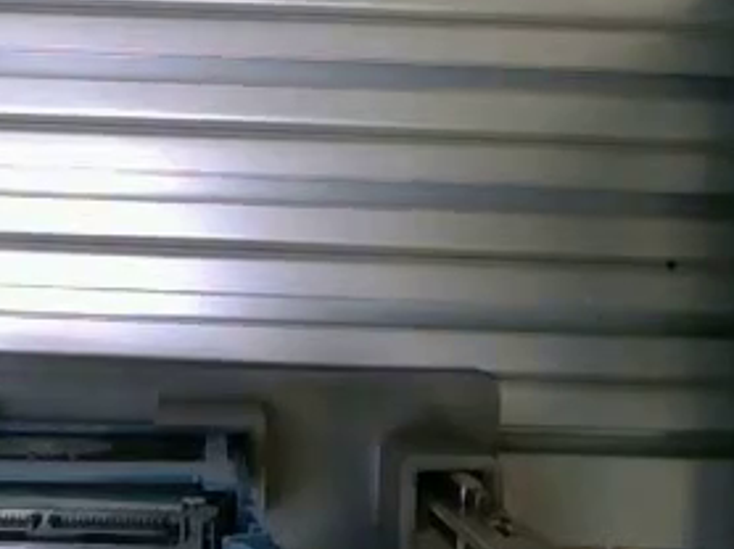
Depth check: which is nearer the camera, the point at (135, 521) or the point at (674, 183)?
1) the point at (135, 521)
2) the point at (674, 183)
Answer:
1
Can you tell me whether the point at (238, 436) or the point at (603, 46) is closer to the camera?
1) the point at (238, 436)
2) the point at (603, 46)
Answer:
1
How far apart are the point at (674, 183) and the point at (341, 539) in real space, point to point?
1) 0.28 m
2) 0.16 m
3) 0.83 m
4) 0.48 m
Answer:
2
Could you estimate how far the point at (341, 539) is from the camera?
1) 0.57 m
2) 0.92 m
3) 0.35 m
Answer:
3
Could you estimate how far the point at (716, 365) is from the camera?
1) 0.37 m
2) 0.24 m
3) 0.10 m
4) 0.15 m
Answer:
1
Tell me the distance from the camera to the point at (532, 500).
1) 0.66 m
2) 0.20 m
3) 0.11 m
4) 0.36 m
Answer:
4
